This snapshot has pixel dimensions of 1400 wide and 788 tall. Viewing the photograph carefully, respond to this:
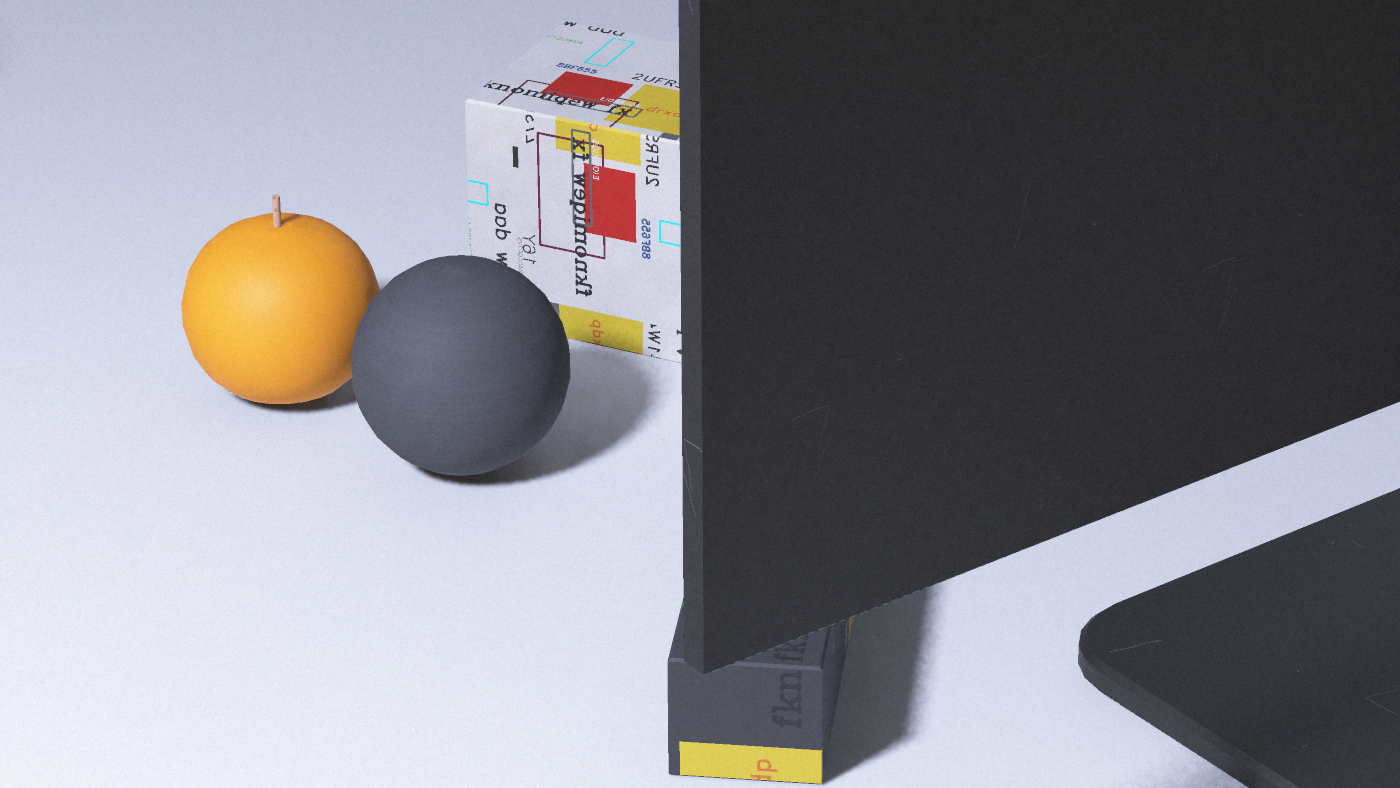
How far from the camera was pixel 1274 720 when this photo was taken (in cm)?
134.0

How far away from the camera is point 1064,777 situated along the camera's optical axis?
133.4cm

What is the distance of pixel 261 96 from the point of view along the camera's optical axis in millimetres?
1724

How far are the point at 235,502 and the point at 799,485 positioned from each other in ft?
1.109

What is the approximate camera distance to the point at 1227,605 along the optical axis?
1.394m

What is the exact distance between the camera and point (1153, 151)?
1204 mm

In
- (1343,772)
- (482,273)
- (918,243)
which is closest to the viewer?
(918,243)

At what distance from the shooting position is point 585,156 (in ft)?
5.009

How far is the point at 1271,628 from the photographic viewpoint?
1.383m

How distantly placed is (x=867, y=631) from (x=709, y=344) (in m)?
0.280

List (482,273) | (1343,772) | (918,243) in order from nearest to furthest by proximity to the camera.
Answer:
(918,243), (1343,772), (482,273)

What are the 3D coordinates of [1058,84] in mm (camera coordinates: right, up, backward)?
(86, 74, -1174)

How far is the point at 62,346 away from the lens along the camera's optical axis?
61.37 inches

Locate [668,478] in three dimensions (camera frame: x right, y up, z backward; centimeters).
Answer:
(-0.9, -2.5, -148.1)

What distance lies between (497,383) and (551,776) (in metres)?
0.154

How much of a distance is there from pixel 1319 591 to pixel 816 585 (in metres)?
0.258

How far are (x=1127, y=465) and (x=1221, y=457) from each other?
0.033 meters

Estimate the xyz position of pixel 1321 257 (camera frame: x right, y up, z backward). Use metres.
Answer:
(0.159, 0.035, -1.257)

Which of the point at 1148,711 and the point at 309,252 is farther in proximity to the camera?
the point at 309,252

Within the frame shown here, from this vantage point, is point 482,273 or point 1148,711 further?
point 482,273

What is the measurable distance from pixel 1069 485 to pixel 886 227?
10.8 cm

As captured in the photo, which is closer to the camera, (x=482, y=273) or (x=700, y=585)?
(x=700, y=585)

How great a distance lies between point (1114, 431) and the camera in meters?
1.234
